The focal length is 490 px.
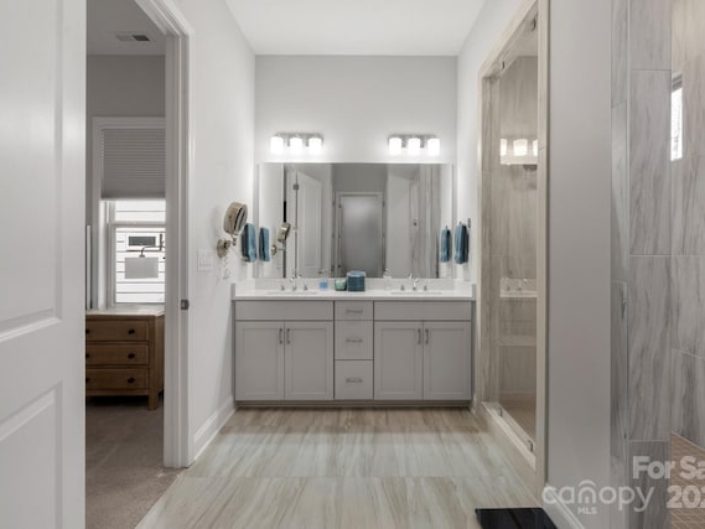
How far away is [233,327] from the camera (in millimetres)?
3604

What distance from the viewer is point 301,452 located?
2809 mm

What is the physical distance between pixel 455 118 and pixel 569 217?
2496 millimetres

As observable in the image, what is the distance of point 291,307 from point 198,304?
910 mm

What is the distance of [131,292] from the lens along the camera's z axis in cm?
413

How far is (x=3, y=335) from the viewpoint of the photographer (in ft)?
3.77

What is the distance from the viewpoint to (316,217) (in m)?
4.17

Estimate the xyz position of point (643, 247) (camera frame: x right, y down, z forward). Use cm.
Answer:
(89, -5, 148)

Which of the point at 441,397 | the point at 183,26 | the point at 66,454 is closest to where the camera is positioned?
the point at 66,454

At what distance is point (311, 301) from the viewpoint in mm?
3610

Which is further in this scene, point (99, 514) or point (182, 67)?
point (182, 67)

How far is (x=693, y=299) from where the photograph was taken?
2720 mm

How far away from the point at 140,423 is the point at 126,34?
9.07ft

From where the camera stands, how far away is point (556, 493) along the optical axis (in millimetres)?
2015

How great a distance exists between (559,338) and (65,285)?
1.78 meters

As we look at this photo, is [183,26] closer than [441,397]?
Yes

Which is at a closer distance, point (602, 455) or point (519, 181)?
point (602, 455)

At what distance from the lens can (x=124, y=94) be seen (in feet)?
13.3

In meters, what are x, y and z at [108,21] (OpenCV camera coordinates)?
(-1.68, -1.67, 3.42)

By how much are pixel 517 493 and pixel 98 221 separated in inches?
144

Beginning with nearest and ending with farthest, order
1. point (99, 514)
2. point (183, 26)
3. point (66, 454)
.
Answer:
point (66, 454) → point (99, 514) → point (183, 26)

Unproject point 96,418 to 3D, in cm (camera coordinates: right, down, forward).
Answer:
(-175, 105, 340)
